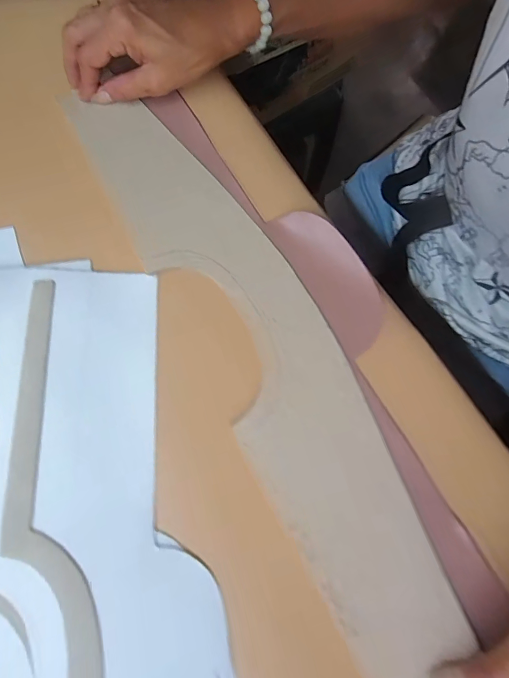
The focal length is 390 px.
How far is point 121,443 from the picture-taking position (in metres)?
0.243

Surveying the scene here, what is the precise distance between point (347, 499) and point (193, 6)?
32.6cm

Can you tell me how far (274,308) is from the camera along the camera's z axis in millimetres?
259

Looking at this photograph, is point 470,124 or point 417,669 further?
point 417,669

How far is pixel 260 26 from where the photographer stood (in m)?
0.232

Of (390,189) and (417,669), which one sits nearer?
(417,669)

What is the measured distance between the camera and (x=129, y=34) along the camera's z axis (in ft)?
0.666

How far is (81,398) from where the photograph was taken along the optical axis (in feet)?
0.780

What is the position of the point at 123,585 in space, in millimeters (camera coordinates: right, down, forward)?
(-72, 122, 232)

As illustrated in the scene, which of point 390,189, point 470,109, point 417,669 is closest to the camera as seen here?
point 470,109

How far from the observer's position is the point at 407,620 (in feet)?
0.832

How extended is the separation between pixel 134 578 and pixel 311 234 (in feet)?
0.724

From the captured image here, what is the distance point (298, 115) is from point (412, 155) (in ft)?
1.404

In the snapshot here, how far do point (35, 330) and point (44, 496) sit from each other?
0.092 metres

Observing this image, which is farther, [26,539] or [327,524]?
[327,524]

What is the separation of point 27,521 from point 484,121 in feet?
1.072

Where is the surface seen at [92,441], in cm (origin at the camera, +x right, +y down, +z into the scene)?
(-9.8, 5.5, 23.8)

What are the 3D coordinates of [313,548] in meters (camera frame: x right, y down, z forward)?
(0.028, 0.106, 0.252)

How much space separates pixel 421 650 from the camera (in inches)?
9.96

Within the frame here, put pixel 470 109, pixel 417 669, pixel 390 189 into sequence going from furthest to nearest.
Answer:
pixel 390 189
pixel 417 669
pixel 470 109

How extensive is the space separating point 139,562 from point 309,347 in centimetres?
15.1

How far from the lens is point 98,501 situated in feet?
0.774

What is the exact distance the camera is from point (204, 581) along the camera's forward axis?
0.797 feet
